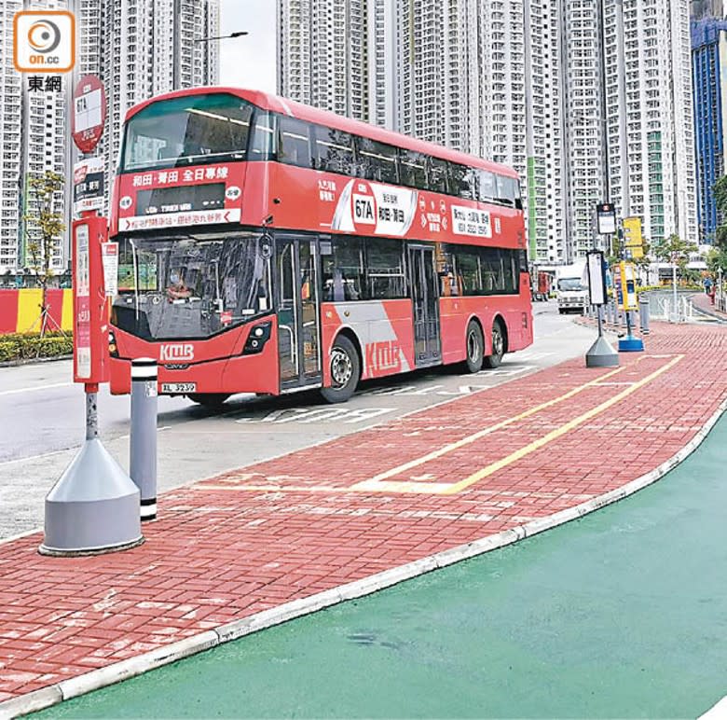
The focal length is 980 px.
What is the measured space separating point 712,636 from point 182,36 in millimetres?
29371

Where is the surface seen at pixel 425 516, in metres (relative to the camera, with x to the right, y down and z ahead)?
(0.40, 1.02, 6.35)

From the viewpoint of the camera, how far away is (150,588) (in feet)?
16.1

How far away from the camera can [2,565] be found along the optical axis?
5.54m

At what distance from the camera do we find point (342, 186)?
13977mm

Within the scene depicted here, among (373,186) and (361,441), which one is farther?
(373,186)

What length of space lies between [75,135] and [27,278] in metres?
50.3

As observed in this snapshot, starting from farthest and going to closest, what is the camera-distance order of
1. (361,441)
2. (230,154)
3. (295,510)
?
(230,154), (361,441), (295,510)

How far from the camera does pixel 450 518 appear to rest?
6266 mm

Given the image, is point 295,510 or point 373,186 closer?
point 295,510

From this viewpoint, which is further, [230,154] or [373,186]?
[373,186]

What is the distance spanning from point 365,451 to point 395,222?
6.78 m

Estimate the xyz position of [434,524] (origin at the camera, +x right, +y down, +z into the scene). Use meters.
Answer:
(0.45, 1.03, 6.10)

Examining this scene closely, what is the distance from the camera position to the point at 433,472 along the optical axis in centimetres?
805

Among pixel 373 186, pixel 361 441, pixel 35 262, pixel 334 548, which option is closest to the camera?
pixel 334 548

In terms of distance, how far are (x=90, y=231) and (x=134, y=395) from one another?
1.26 m

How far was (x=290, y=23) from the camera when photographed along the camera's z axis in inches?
3012

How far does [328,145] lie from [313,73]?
63.8m

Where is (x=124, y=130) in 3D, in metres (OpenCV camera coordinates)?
(-3.20, -3.08, 13.06)

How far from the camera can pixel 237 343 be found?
1231cm

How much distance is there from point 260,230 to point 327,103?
6419 cm

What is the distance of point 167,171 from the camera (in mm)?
12555

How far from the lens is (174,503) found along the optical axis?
23.7 feet
